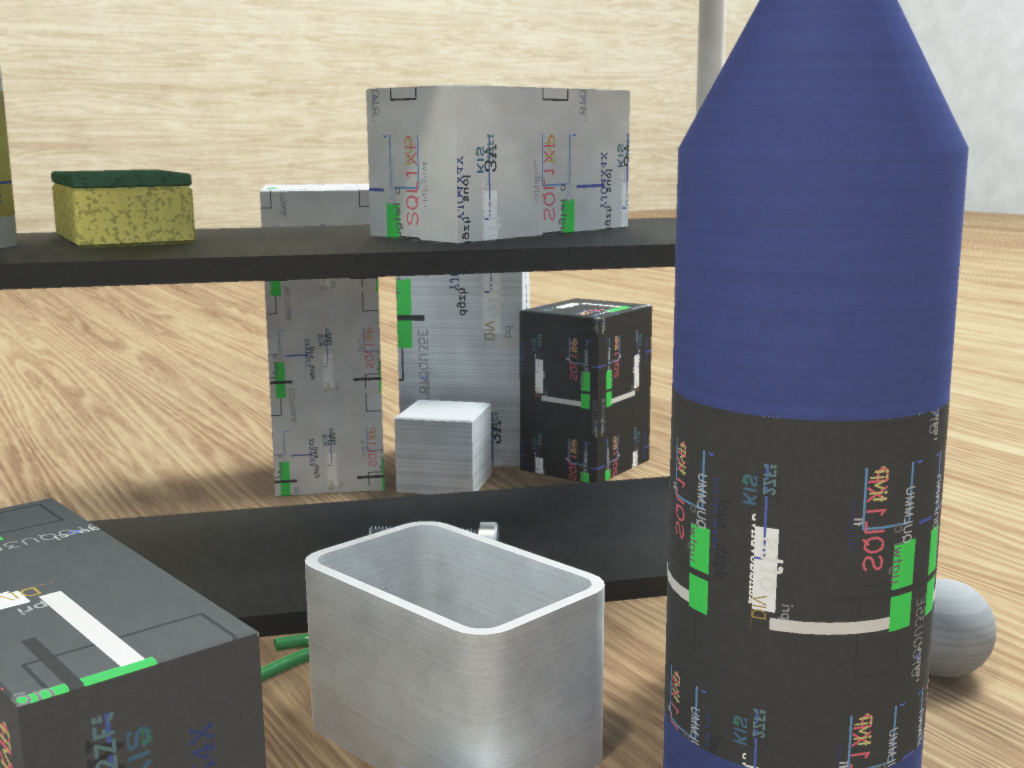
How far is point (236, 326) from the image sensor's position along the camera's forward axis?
1.462 metres

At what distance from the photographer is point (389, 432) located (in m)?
0.942

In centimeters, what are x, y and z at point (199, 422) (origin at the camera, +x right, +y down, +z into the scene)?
(-26.3, 3.2, 97.8)

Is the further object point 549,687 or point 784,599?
point 549,687

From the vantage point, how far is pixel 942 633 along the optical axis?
0.496 meters

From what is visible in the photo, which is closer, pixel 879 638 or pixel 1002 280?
pixel 879 638

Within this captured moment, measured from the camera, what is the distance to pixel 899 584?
35.5 centimetres

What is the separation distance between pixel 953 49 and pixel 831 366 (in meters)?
3.461

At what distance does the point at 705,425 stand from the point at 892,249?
76 mm

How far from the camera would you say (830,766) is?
0.362 m

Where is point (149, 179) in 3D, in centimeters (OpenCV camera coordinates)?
(-17.8, -10.0, 56.8)

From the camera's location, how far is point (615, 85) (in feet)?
11.229

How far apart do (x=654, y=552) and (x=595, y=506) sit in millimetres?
85

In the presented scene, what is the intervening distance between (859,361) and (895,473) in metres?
0.037

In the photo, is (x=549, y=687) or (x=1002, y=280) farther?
(x=1002, y=280)

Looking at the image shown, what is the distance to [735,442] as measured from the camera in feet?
1.153

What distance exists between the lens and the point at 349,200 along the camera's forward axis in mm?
744
